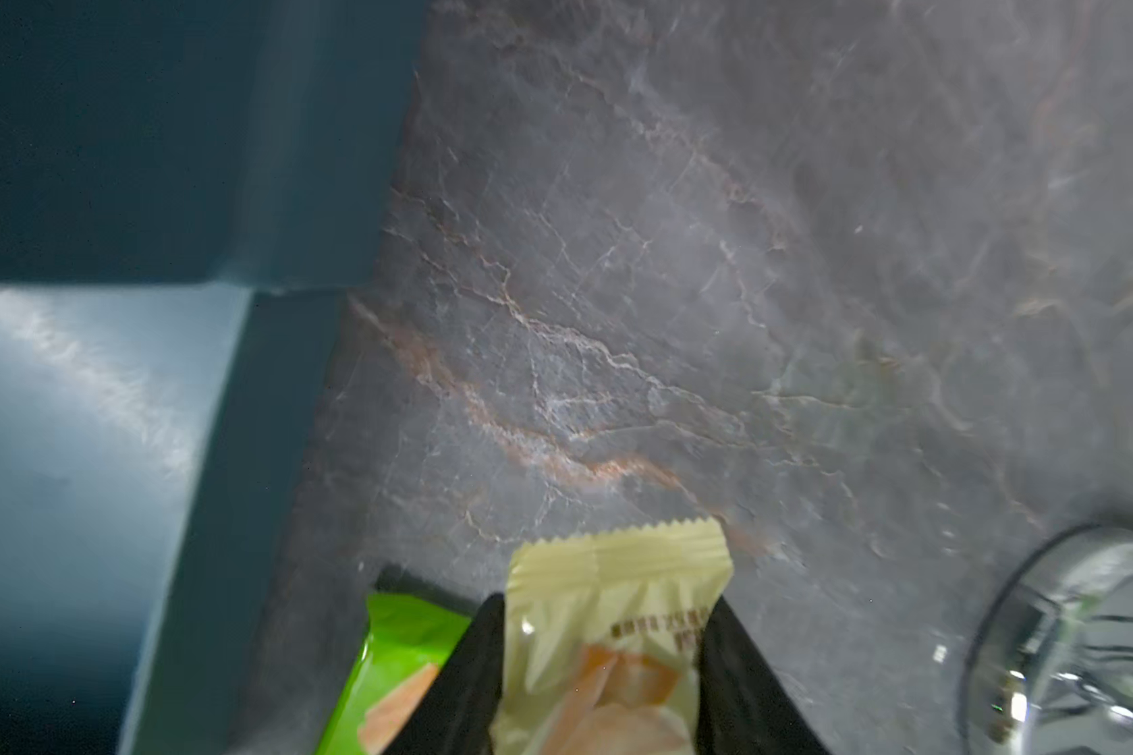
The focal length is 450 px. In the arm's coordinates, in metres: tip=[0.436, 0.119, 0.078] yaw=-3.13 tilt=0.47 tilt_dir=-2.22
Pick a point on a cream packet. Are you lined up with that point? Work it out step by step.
Cream packet: pixel (620, 584)
Where the gripper would land: (606, 613)
Error right in the image ≈ -0.004 m
Error up in the image ≈ 0.016 m
Image right, in the arm's axes = (cos(yaw), sin(yaw)) = (cos(-3.13), sin(-3.13)) = (-1.000, -0.012)
Image up, in the arm's axes = (-sin(yaw), cos(yaw)) = (0.012, -1.000)
Move = error right × image right + error up × image up = -0.004 × (-1.000, -0.012) + 0.016 × (0.012, -1.000) = (0.004, -0.016) m
Target = tip + move = (0.436, 0.119) + (0.004, -0.016) = (0.440, 0.103) m
Distance to move = √(0.004² + (-0.016)²) = 0.016 m
Lined up (within 0.02 m)? 0.016 < 0.02, so yes
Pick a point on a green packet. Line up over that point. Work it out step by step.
Green packet: pixel (389, 654)
Where the gripper would land: (606, 613)
Error right in the image ≈ -0.051 m
Error up in the image ≈ -0.035 m
Image right, in the arm's axes = (cos(yaw), sin(yaw)) = (cos(-3.13), sin(-3.13)) = (-1.000, -0.012)
Image up, in the arm's axes = (-sin(yaw), cos(yaw)) = (0.012, -1.000)
Move = error right × image right + error up × image up = -0.051 × (-1.000, -0.012) + (-0.035) × (0.012, -1.000) = (0.051, 0.036) m
Target = tip + move = (0.436, 0.119) + (0.051, 0.036) = (0.487, 0.155) m
Distance to move = √(0.051² + 0.036²) = 0.062 m
Lined up before moving (within 0.02 m)? 0.062 ≥ 0.02, so no
